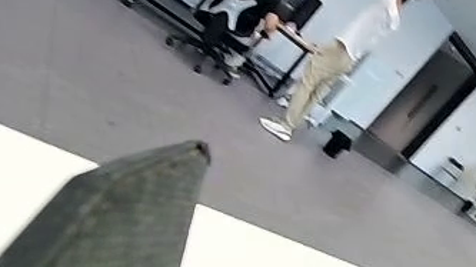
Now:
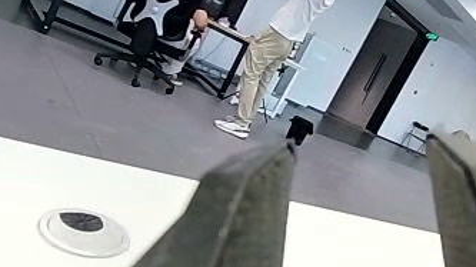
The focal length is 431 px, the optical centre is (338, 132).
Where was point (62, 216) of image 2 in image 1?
hidden
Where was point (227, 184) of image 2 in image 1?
on the gripper
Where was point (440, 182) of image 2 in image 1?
on the gripper
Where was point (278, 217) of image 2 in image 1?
on the gripper
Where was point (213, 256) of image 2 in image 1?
on the gripper
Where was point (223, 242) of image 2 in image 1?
on the gripper
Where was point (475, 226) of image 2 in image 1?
on the gripper
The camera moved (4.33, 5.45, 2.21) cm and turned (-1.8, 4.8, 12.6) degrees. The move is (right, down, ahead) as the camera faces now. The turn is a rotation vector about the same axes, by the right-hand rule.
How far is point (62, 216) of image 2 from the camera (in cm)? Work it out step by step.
In image 1: hidden, so can't triangulate
Depth ≈ 33.5 cm
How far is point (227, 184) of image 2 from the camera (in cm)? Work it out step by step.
In image 1: it moves with the camera, so can't triangulate
Depth ≈ 7.0 cm
